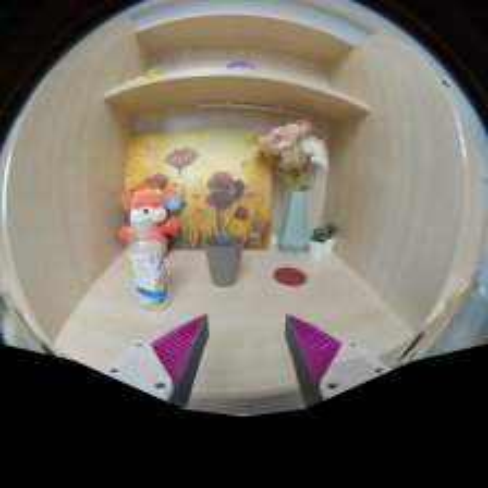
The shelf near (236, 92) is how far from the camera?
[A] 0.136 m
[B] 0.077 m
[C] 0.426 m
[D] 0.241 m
[C]
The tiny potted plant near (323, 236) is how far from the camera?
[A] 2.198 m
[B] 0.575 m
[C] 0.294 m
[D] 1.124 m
[B]
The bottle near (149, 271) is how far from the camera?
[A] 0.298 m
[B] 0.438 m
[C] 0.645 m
[A]
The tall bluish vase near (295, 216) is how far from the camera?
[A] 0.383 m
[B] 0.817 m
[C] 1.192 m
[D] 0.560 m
[D]
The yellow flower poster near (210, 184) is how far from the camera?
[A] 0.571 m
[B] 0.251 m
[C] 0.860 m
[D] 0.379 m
[A]
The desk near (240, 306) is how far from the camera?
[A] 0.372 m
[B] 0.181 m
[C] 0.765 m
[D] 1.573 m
[A]
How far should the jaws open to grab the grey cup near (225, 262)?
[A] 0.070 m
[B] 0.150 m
[A]
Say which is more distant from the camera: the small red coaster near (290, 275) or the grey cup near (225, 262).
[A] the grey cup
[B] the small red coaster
[B]
